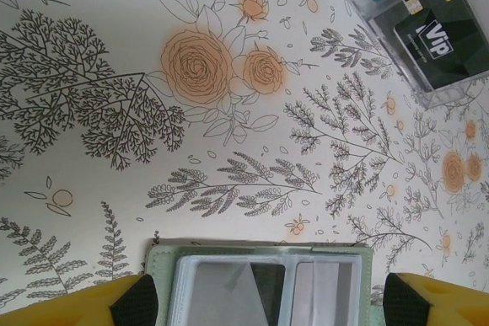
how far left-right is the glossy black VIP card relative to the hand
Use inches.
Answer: 5.3 in to the right to line up with the glossy black VIP card.
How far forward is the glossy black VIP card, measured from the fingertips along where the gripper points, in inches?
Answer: Around 7.6 in forward.
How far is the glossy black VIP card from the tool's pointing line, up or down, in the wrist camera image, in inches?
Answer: Offset is 2.0 in up.
